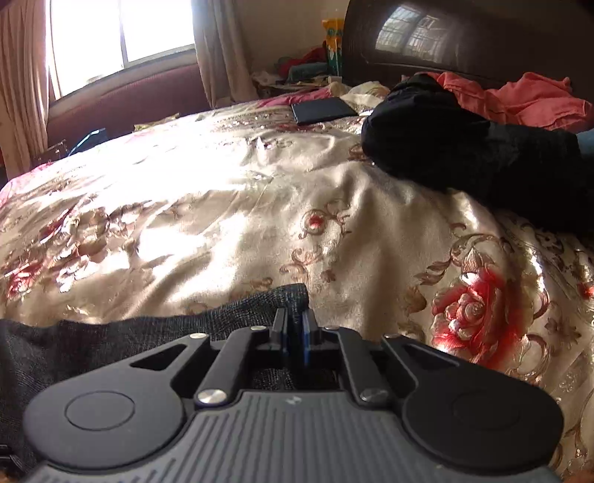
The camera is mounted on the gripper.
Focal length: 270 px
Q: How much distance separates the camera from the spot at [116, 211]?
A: 363 millimetres from the camera.
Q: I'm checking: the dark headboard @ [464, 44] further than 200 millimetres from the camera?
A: Yes.
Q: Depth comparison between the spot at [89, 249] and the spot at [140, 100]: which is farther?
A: Probably the spot at [140, 100].
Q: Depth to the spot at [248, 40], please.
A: I'd say 1575 millimetres.
